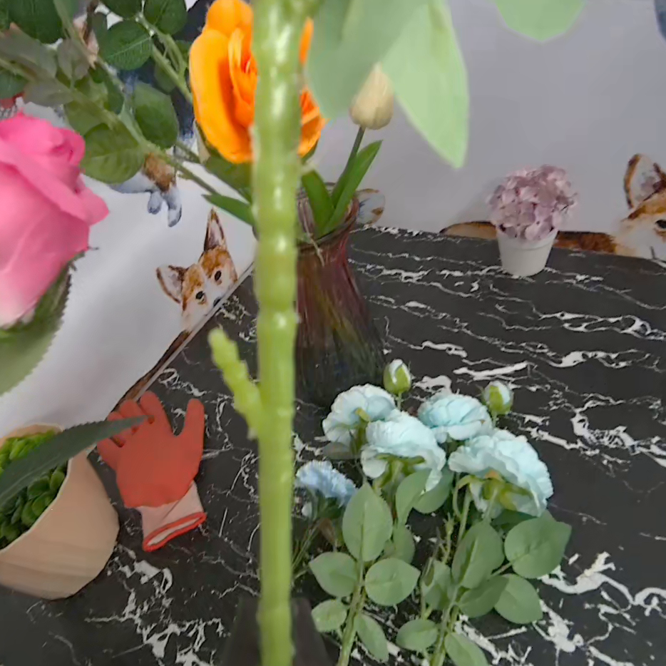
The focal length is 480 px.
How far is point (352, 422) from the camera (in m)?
0.47
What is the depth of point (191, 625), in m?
0.43
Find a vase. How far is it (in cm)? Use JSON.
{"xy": [341, 359], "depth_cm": 48.8}
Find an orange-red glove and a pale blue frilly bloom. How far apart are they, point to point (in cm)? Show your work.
Orange-red glove: at (150, 457), depth ≈ 54.3 cm
Pale blue frilly bloom: at (398, 436), depth ≈ 40.8 cm
Difference across the image ≈ 25.0 cm
Depth difference = 54.3 − 40.8 = 13.5 cm
Distance = √(difference across the image² + depth difference²) = √(25.0² + 13.5²) = 28.4 cm
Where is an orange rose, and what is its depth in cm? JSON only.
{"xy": [222, 50], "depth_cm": 23.1}
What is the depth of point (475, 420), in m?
0.43
